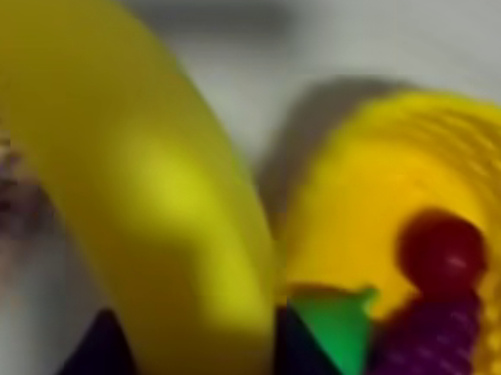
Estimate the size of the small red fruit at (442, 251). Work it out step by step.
Actual size ≈ 4.7 cm
Edge pixels: (442, 211), (442, 298)
Apparent size = 298 - 211 = 87 px
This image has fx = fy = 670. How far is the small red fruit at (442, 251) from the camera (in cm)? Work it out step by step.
Distance = focal length * actual size / apparent size = 670 * 4.7 / 87 = 36.2 cm
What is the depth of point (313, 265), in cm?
36.3
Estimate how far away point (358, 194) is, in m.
0.37
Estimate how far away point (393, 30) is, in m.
0.37
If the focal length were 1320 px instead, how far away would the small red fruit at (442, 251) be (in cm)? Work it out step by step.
Distance = focal length * actual size / apparent size = 1320 * 4.7 / 87 = 71.3 cm
